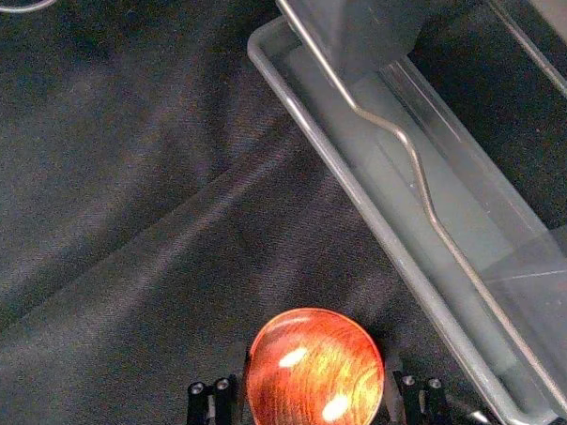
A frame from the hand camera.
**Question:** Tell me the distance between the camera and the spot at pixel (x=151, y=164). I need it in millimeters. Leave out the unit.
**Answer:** 222

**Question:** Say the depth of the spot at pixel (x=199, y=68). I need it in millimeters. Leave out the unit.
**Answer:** 235

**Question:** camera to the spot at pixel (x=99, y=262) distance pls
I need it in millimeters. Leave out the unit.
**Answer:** 210

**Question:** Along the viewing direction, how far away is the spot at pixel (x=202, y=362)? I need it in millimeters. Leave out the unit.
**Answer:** 194

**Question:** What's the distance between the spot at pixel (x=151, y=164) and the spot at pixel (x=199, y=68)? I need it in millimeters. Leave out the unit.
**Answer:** 68

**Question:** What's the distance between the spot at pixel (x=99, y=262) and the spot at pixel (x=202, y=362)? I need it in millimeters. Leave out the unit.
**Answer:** 81

